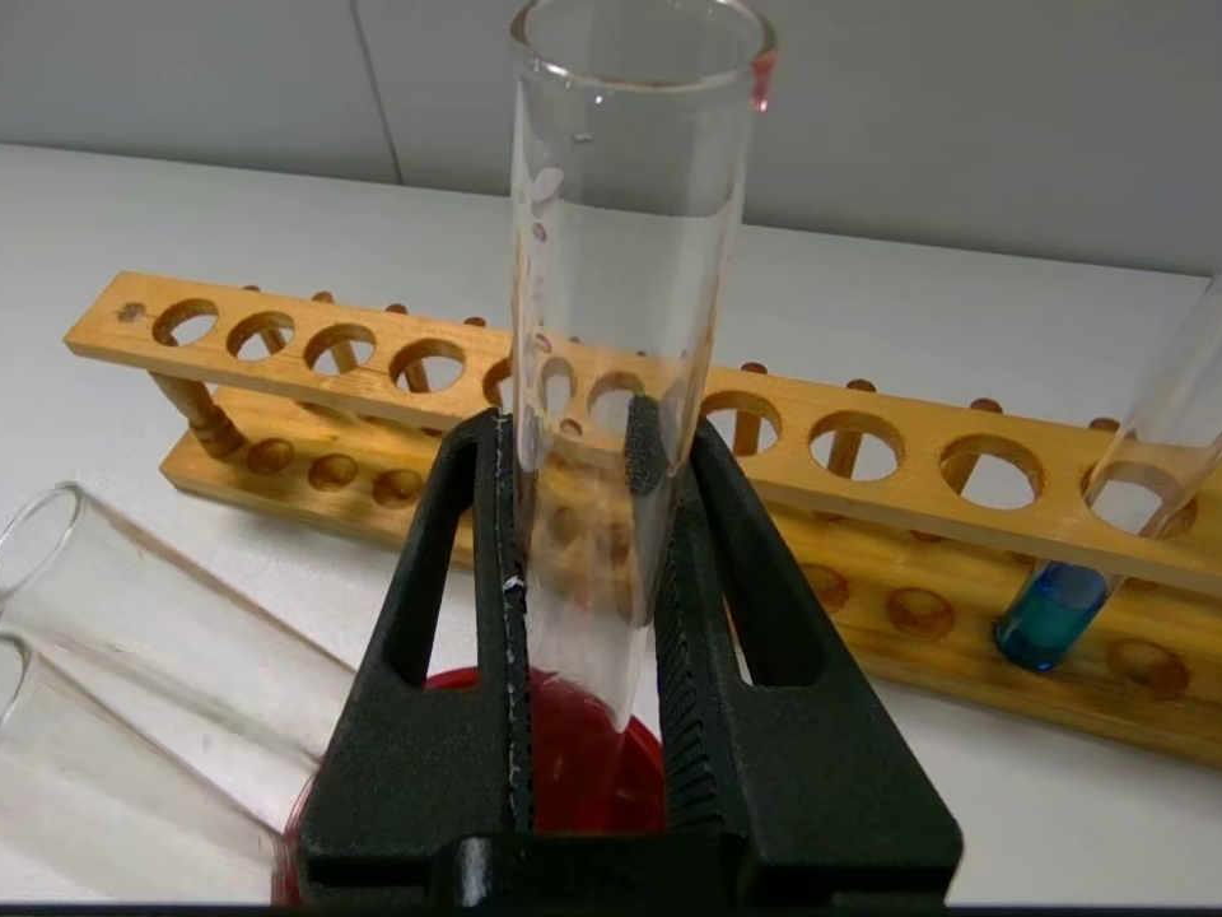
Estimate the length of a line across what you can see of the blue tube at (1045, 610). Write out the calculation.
Real size: about 1.9 cm
Endpoints: (1020, 591), (1080, 636)
Size in pixels = sqrt((1080 - 1020)^2 + (636 - 591)^2) = 75 px
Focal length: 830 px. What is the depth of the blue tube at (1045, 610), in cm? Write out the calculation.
Distance = focal length * real size / size in pixels = 830 * 1.9 / 75 = 21.0 cm
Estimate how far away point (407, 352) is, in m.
0.248
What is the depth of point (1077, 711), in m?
0.228
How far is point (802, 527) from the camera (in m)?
0.273
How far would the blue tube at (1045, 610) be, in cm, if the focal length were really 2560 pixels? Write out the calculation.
Distance = focal length * real size / size in pixels = 2560 * 1.9 / 75 = 64.9 cm
